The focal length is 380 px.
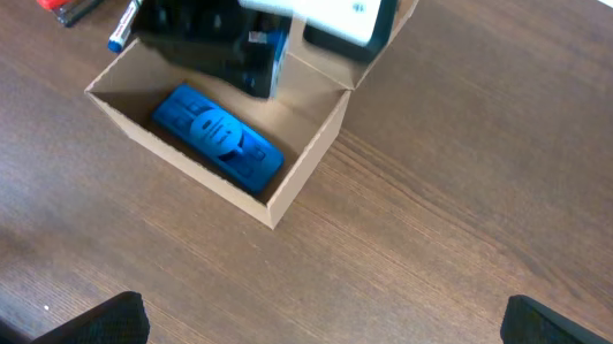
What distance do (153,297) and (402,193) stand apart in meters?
0.28

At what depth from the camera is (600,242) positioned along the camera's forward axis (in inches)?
16.20

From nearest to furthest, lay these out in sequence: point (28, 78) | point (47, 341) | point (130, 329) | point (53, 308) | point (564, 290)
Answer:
point (47, 341) < point (130, 329) < point (53, 308) < point (564, 290) < point (28, 78)

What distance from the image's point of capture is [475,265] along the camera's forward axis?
397 mm

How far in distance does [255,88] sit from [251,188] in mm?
188

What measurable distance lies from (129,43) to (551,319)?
50.1 centimetres

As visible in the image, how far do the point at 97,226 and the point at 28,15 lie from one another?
0.28m

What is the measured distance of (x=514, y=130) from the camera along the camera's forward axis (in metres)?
0.45

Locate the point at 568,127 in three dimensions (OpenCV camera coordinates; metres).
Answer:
(0.334, -0.057, 0.456)

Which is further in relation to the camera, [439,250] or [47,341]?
[439,250]

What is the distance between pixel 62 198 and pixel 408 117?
1.287 ft

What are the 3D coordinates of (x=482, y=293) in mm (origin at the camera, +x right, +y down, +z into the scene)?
(188, 131, 388)

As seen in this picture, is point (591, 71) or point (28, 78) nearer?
point (28, 78)

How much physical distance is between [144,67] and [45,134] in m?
0.15

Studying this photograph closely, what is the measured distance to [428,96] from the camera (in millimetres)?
460

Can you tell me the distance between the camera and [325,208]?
1.344 ft

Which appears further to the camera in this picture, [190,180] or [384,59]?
[384,59]

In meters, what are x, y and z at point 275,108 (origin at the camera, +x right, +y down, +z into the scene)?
(-0.035, -0.075, 0.444)

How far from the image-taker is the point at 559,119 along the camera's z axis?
459 millimetres

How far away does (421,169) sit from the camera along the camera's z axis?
429mm

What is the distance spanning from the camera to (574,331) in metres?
0.07

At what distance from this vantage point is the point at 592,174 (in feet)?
1.43

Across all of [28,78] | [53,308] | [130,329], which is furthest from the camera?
[28,78]
